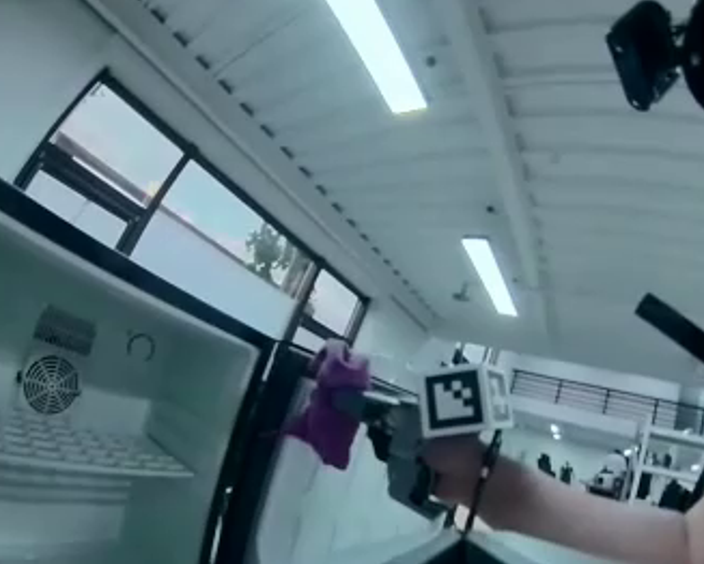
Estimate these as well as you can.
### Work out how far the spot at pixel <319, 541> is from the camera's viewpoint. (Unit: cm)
36.8 cm

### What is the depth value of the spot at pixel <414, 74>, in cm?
129.4 cm

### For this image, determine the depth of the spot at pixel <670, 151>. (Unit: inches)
45.0 in

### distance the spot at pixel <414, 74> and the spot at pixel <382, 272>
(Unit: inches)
100.1 in

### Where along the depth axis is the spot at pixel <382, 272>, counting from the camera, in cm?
372.2 cm

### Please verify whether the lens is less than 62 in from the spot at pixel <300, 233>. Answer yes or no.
No

